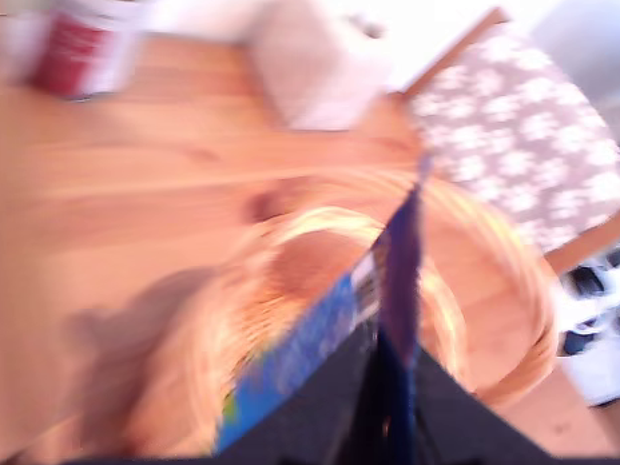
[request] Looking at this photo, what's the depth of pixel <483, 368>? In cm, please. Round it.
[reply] about 60cm
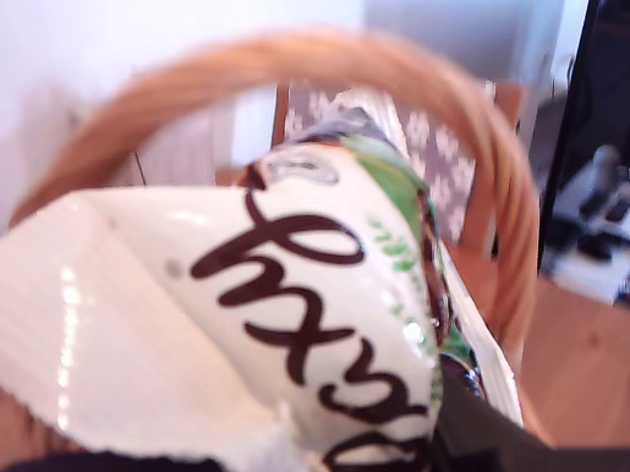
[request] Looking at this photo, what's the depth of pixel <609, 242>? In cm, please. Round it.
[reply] about 134cm
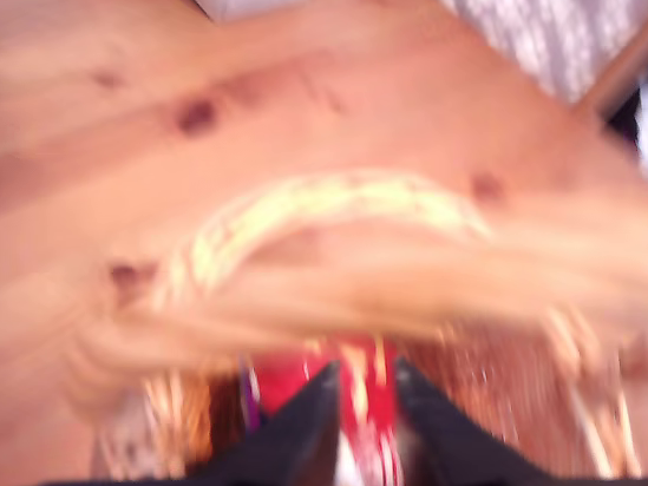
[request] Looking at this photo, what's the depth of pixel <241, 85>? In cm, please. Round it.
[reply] about 43cm
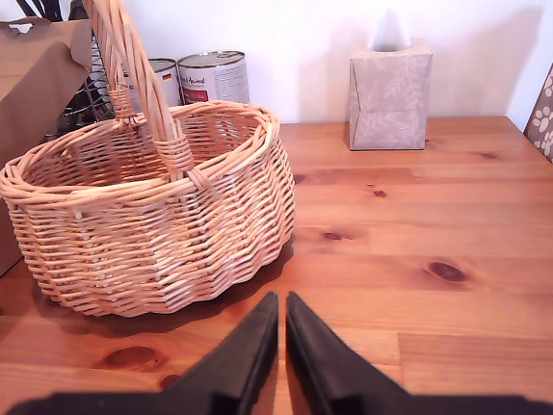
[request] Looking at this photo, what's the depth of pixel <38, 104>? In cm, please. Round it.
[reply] about 46cm
